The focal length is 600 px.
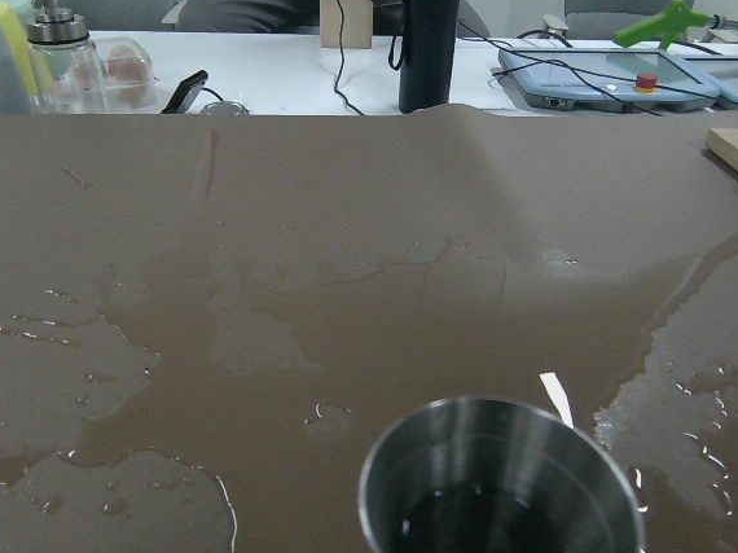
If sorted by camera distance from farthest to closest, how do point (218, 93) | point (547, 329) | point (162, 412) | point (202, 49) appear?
point (202, 49) → point (218, 93) → point (547, 329) → point (162, 412)

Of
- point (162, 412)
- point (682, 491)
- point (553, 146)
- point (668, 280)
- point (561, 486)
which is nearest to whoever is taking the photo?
point (561, 486)

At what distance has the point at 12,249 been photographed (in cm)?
35.9

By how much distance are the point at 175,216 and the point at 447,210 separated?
7.16 inches

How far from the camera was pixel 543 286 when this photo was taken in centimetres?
34.8

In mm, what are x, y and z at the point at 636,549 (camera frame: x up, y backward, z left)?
(-49, -107, -48)

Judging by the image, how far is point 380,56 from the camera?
3.478 feet

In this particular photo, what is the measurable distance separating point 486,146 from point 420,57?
1.097 ft

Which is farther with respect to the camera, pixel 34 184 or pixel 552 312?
pixel 34 184

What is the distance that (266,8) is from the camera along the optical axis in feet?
4.065

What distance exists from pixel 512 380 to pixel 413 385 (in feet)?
0.156

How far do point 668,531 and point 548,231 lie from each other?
0.214m

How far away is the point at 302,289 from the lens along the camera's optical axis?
0.338m

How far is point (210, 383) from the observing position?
0.278 metres

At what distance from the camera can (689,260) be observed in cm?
37.5

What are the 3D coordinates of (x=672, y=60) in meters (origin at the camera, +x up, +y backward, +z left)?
(0.366, -1.001, -0.514)

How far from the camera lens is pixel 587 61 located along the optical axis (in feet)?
3.252

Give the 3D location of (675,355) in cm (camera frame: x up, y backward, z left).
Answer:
(-4.0, -30.4, -15.6)

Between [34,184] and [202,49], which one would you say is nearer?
[34,184]

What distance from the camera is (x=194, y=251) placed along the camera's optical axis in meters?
0.364

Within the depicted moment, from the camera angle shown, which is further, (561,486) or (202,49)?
(202,49)

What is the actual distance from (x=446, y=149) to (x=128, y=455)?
0.349 m

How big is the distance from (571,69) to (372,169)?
56.5cm
